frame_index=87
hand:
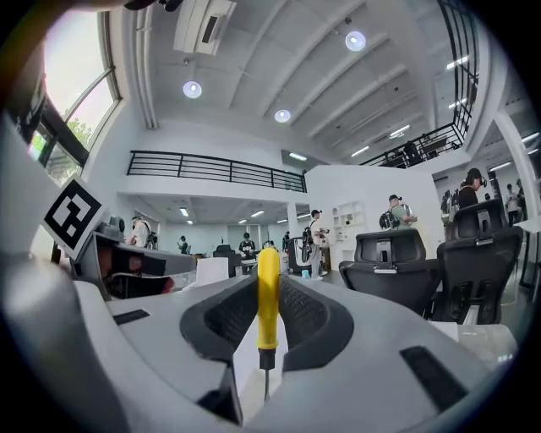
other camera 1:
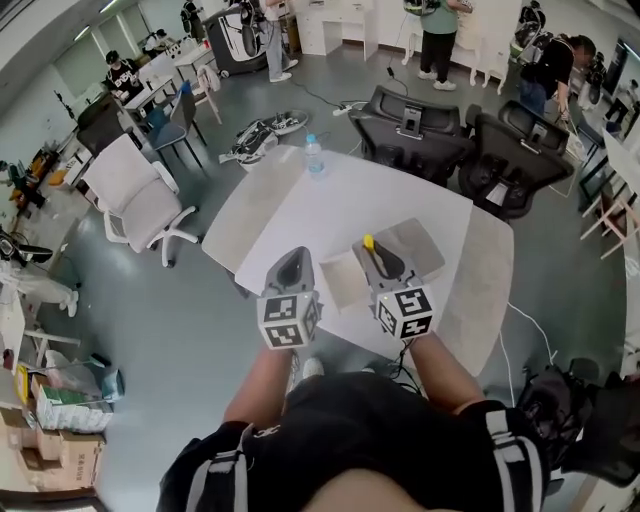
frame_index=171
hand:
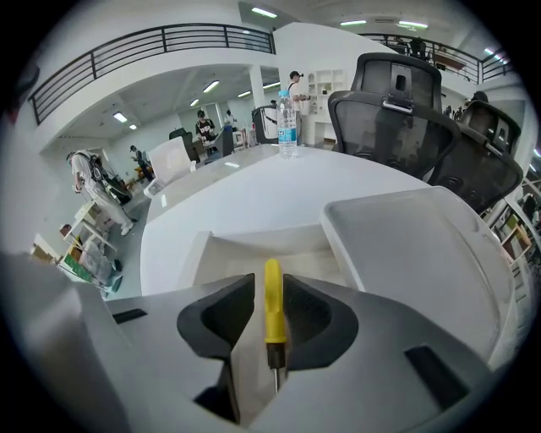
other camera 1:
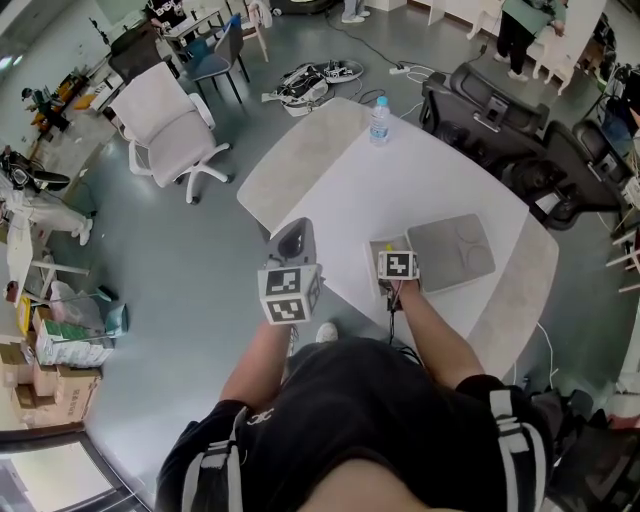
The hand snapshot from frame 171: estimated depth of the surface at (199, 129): 2.55 meters
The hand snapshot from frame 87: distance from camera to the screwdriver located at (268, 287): 0.10 meters
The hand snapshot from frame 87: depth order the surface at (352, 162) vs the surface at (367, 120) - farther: the surface at (352, 162)
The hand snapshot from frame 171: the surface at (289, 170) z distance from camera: 0.37 meters
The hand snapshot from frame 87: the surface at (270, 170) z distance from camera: 4.42 meters
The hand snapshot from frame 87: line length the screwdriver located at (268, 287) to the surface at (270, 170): 4.62 meters
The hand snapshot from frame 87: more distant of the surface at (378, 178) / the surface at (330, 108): the surface at (330, 108)
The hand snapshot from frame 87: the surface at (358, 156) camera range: 5.41 meters
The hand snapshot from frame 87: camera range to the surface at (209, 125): 3.58 meters
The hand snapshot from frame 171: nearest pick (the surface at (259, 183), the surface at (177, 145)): the surface at (259, 183)
